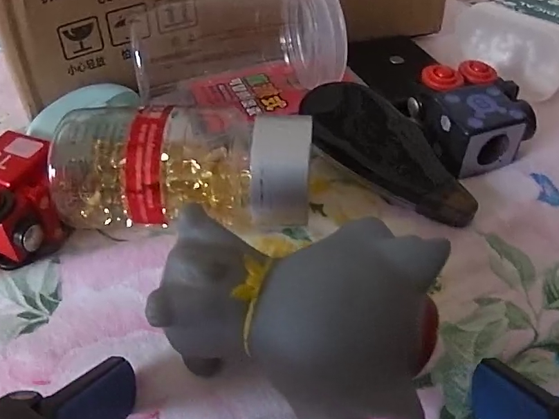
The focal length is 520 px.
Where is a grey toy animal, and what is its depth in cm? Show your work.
Location: (338, 318)
Endpoints: (147, 300), (434, 343)
Span in the image = √((434 − 147)² + (343 − 300)²) = 290 px
Physical span ≈ 7.3 cm
Depth = focal length × physical span ÷ span in the image = 520 × 7.3 ÷ 290 = 13.1 cm
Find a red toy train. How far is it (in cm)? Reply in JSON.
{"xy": [4, 211], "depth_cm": 16.0}
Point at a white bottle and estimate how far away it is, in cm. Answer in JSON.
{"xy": [535, 36], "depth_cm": 24.0}
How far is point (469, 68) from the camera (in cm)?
22.5
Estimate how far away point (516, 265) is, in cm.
18.2
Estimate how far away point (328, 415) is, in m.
0.12
